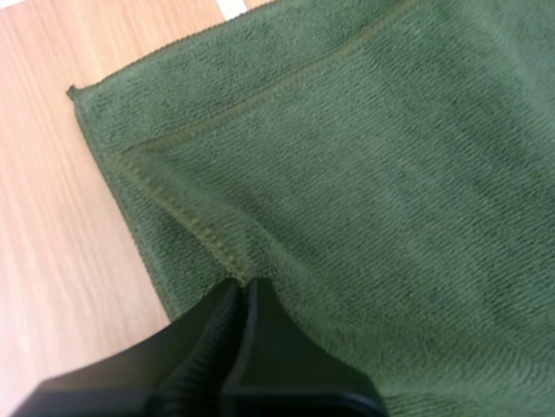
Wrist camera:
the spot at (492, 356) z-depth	13 centimetres
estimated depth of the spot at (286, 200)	14 centimetres
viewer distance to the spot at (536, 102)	15 centimetres
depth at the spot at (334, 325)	14 centimetres
